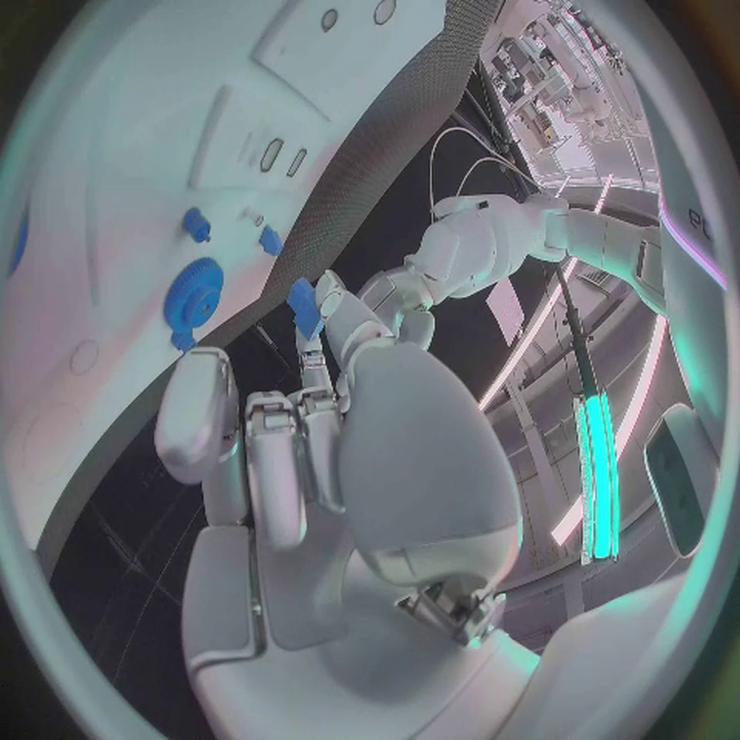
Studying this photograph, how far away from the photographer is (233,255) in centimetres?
17.1

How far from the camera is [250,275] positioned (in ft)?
0.766

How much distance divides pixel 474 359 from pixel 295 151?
3.771ft

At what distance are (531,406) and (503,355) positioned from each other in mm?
2107

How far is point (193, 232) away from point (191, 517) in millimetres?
737

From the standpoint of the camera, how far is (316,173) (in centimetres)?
19.4

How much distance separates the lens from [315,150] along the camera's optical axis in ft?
0.485

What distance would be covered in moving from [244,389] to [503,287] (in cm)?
132.7

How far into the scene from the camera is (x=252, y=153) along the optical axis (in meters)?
0.096

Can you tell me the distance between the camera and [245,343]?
768 millimetres

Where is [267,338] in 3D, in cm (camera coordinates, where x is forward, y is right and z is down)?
(86.0, -42.2, -11.0)

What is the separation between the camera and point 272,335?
0.867 meters

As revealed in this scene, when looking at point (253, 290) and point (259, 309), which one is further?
point (259, 309)

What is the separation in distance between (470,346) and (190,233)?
1170mm

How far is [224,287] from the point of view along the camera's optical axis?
192 millimetres

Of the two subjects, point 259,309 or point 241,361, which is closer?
point 259,309

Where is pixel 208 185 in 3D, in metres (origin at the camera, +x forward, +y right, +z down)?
(0.086, -0.093, -0.089)

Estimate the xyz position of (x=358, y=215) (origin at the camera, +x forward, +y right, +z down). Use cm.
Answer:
(49.3, -1.2, -32.6)

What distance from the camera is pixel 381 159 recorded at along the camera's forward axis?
0.311 meters

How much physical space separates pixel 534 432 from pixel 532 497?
0.750m

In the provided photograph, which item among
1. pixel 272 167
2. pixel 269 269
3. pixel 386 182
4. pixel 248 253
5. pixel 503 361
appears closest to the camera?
pixel 272 167

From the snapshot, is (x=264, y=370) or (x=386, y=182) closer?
(x=386, y=182)

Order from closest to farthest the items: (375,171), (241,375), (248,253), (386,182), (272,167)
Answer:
(272,167) → (248,253) → (375,171) → (386,182) → (241,375)
